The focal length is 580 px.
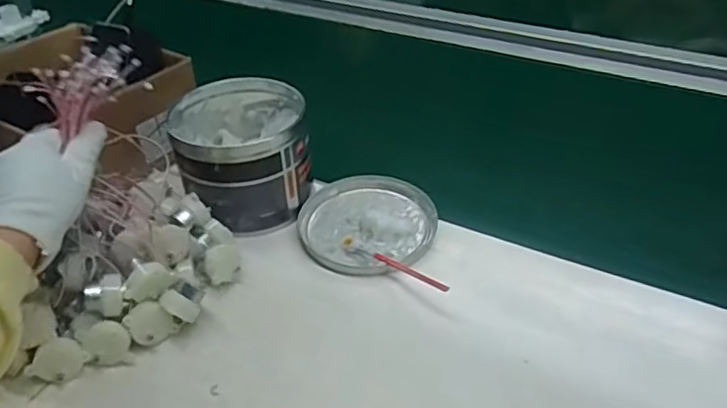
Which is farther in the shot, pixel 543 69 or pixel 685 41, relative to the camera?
pixel 685 41

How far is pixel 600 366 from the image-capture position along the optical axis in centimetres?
42.2

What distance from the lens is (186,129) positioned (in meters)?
0.578

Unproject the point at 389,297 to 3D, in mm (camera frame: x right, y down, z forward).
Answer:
(22, 78, 482)

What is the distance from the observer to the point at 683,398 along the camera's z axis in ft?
1.298

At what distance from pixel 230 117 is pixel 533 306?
0.355 m

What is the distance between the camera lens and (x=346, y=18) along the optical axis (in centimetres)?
100.9

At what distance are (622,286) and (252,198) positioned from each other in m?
0.331

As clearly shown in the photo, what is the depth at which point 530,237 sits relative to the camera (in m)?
0.995

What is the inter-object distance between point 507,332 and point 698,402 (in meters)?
0.133

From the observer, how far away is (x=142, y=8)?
4.042ft

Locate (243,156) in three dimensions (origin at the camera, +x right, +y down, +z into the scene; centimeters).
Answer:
(-10.7, -4.2, 51.5)

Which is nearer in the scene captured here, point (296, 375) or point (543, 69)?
point (296, 375)

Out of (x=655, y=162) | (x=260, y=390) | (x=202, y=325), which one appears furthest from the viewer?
(x=655, y=162)

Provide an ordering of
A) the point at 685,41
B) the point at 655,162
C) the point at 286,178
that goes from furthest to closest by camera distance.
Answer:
1. the point at 685,41
2. the point at 655,162
3. the point at 286,178

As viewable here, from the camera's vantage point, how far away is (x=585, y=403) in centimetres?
40.1

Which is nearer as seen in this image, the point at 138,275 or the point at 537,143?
the point at 138,275

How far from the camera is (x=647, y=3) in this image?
1217 mm

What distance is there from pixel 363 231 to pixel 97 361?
0.247 metres

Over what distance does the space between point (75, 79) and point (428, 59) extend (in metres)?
0.609

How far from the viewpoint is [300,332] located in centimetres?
45.9

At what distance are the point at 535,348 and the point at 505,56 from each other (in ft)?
1.951

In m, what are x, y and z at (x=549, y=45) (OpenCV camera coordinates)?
(0.294, -0.252, 0.919)
